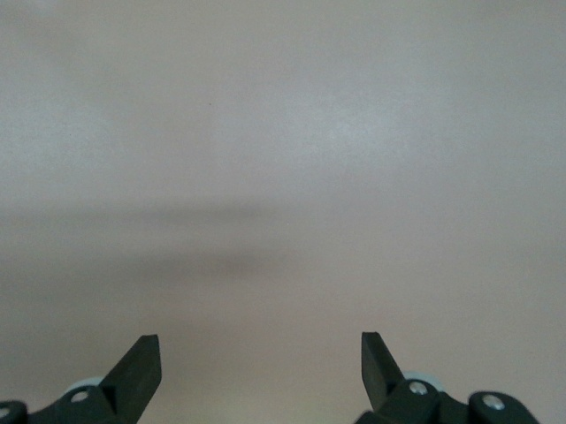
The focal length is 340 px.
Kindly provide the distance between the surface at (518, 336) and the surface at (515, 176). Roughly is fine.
30 cm.
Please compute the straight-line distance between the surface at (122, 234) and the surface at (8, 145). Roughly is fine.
25 cm.
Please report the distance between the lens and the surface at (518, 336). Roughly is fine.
64 cm.
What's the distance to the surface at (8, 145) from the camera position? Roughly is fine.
59 cm.
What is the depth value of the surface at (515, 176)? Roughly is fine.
60 cm.
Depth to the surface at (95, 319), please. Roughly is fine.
64 cm.
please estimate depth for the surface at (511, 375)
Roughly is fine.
65 cm.
